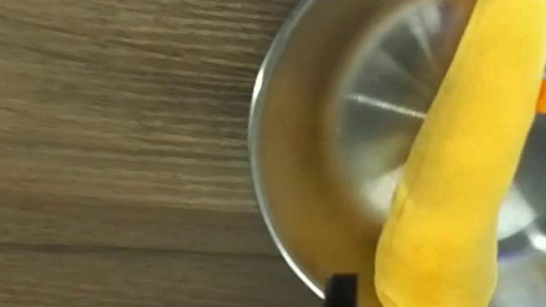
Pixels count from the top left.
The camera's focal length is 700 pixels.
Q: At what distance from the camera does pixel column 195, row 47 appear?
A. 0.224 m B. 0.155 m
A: A. 0.224 m
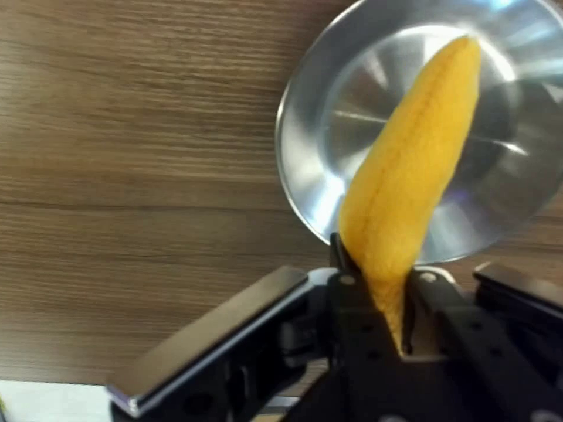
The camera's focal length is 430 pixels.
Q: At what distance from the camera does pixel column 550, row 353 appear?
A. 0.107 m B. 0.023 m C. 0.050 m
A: A. 0.107 m
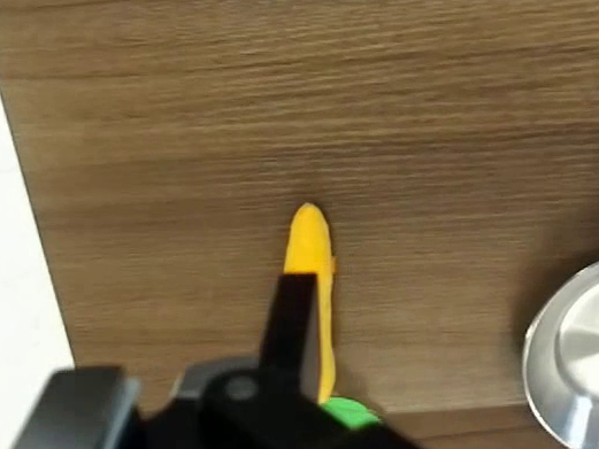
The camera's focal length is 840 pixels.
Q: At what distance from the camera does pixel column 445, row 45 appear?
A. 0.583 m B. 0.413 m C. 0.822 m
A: B. 0.413 m
